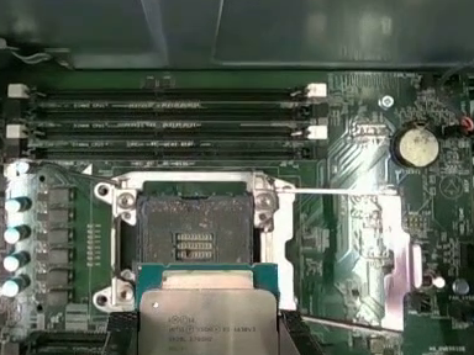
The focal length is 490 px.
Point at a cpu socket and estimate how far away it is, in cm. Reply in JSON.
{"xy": [187, 239], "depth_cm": 24.7}
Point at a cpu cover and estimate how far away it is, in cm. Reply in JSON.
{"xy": [390, 247], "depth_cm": 20.7}
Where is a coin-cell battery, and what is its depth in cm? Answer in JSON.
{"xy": [417, 146], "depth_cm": 24.5}
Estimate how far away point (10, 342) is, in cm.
24.7
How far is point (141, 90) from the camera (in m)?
0.255
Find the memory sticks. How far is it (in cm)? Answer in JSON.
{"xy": [170, 115], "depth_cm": 25.4}
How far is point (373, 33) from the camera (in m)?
0.197
